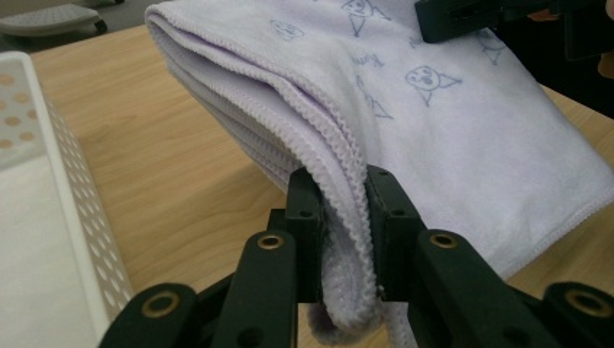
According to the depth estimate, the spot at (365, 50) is 167 millimetres from the camera.
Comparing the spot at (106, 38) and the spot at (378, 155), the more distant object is the spot at (106, 38).
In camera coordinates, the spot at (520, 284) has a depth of 203 millimetres.
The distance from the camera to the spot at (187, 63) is 125 millimetres.
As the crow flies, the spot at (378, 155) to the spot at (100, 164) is 251 millimetres.
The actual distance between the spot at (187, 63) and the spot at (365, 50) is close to 92 millimetres.
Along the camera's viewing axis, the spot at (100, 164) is 265 millimetres out.
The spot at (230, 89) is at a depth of 102 millimetres.
